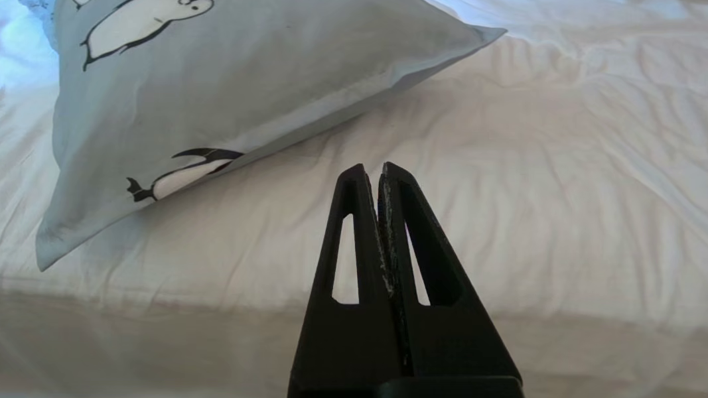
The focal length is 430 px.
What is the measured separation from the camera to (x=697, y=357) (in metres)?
0.326

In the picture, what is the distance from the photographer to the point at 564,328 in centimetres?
33.0

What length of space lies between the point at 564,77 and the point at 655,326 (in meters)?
0.309

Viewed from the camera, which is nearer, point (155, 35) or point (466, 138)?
point (155, 35)

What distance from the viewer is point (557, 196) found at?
1.203 feet

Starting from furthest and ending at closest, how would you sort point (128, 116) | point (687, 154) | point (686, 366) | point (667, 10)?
point (667, 10) > point (687, 154) > point (686, 366) > point (128, 116)

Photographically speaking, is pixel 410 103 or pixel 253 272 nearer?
pixel 253 272

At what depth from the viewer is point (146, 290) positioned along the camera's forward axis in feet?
1.114

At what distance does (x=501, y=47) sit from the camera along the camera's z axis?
575 mm

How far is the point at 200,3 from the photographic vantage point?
33.2cm

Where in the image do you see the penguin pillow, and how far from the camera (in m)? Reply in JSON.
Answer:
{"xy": [239, 66], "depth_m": 0.321}

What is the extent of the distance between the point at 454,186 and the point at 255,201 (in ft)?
0.567

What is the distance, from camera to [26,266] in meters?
0.346

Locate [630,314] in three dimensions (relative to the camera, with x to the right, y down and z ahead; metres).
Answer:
(0.207, 0.087, 0.321)

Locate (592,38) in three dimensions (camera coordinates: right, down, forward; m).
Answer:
(0.329, -0.221, 0.587)

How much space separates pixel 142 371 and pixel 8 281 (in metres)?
0.147

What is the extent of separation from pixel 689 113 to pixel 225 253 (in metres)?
0.495

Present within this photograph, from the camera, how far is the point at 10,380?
0.457 metres
